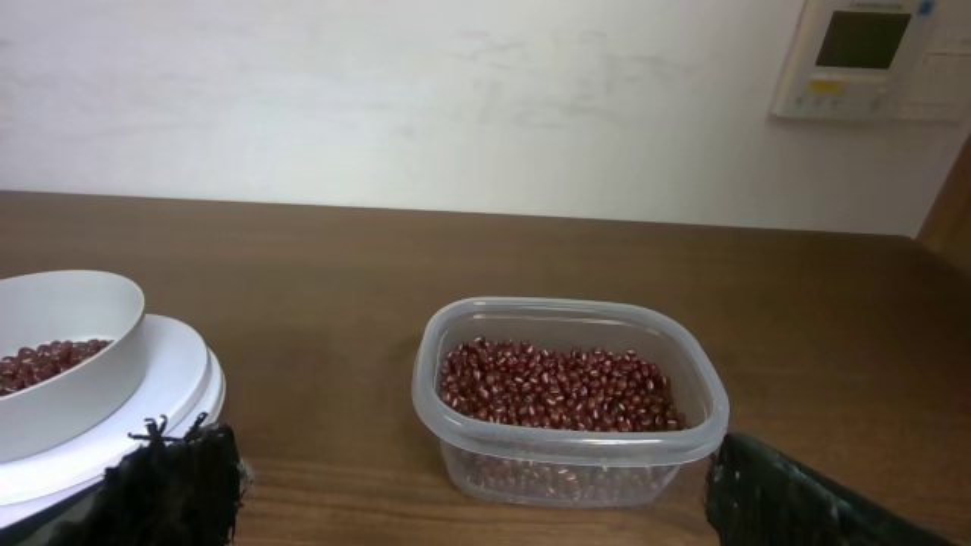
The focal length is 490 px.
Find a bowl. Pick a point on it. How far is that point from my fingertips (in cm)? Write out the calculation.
Where the fingertips would meet: at (480, 453), depth ~ 9.5 cm
Bowl: at (524, 464), depth ~ 23.9 cm
Forward = object depth - fingertip depth = 23.9 - 9.5 = 14.4 cm
Right of the fingertips ~ 2.1 cm
Down from the fingertips ~ 5.9 cm
Total distance = sqrt(forward**2 + right**2 + down**2) = sqrt(14.4**2 + 2.1**2 + 5.9**2) = 15.7 cm
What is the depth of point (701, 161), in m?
0.586
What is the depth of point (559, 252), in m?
0.540
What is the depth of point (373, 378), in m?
0.355
